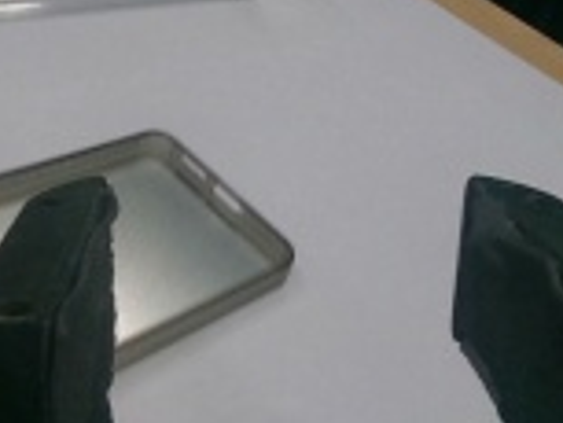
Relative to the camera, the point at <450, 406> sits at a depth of 25.3 centimeters.
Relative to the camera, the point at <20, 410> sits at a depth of 6.8 centimeters.
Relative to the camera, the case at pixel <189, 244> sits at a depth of 27.2 centimeters.
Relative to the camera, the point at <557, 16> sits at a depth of 156.3 centimeters.
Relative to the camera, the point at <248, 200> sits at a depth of 29.9 centimeters.
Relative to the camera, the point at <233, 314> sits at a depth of 25.4 centimeters.
